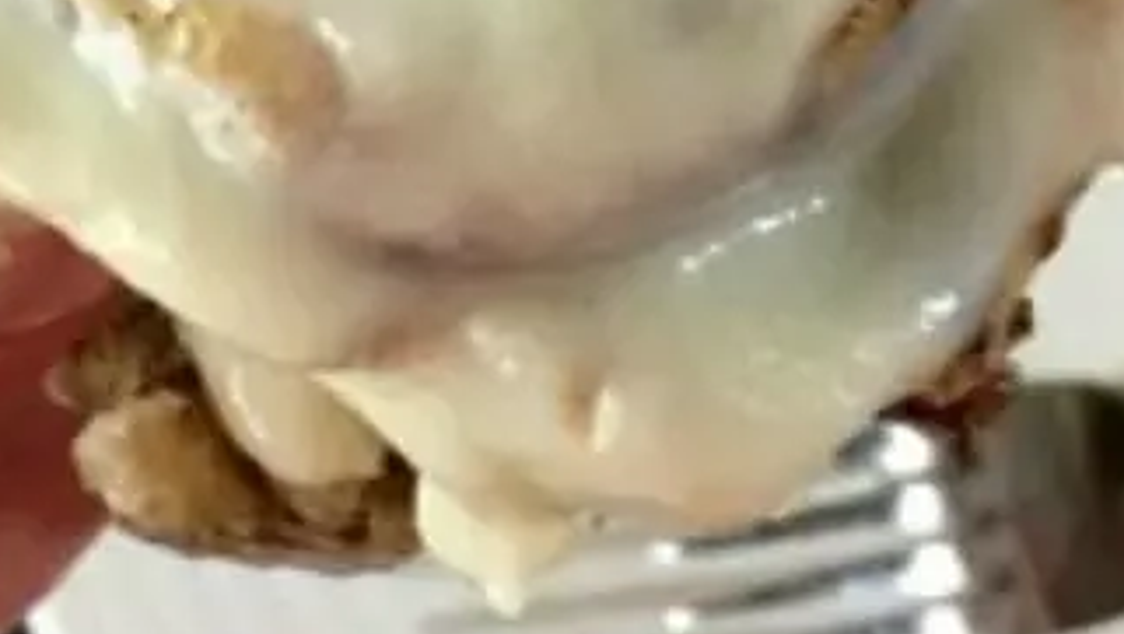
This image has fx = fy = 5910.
How far off is pixel (838,257) from the fork tine at (709,572)? Report lengths in cm. Format: JSON
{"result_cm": 14.8}
Judging from the image, how far is pixel (551,215) from pixel (306,331)? Report lengths in cm. Format: JSON
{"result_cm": 1.3}
Could you estimate how far the fork tine at (709,572) is from the camera? Report lengths in cm. Format: JSON
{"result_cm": 41.7}
Could you estimate how far pixel (838,257) is from the camera? Report lengths in cm. Format: JSON
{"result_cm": 27.2}
Would you say pixel (551,215) sits under 10 cm away from the camera? Format: JSON
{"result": false}
How far back from the lens is pixel (313,8)? Report lengths in cm. Format: JSON
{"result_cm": 26.4}
Guess how far pixel (306,331) is from the lens. Report lengths in cm. Format: JSON
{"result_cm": 27.0}
